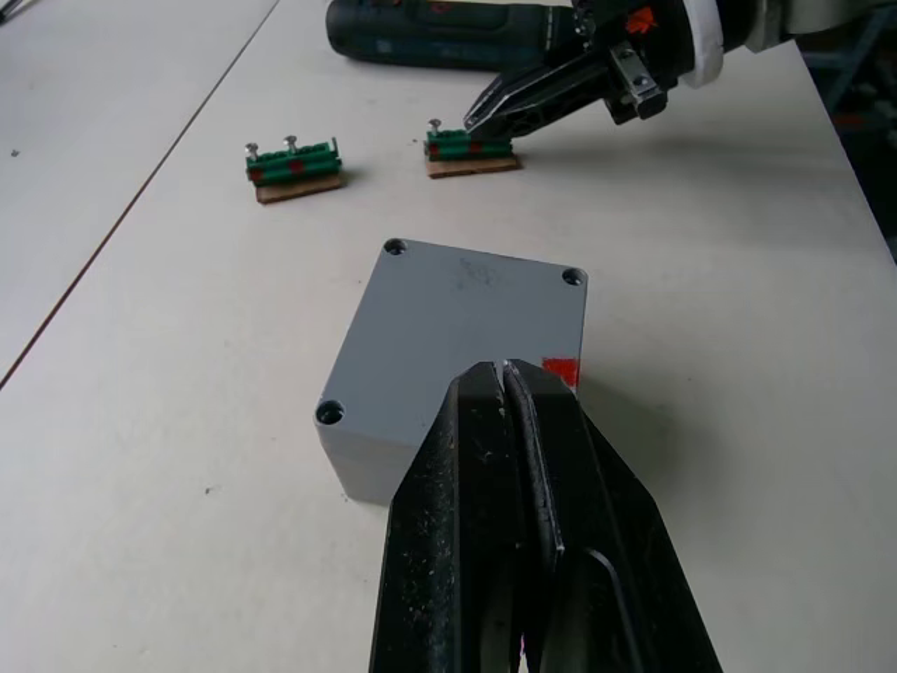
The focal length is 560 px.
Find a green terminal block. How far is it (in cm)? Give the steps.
Pixel: (288, 167)
Edge pixels: (245, 168), (337, 151)
Apparent span = √((337 − 245)² + (168 − 151)²) = 94 px
True span ≈ 4.7 cm
Depth = focal length × true span ÷ apparent span = 560 × 4.7 ÷ 94 = 28.0 cm
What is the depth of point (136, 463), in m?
0.201
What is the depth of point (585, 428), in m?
0.072
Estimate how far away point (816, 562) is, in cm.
17.5
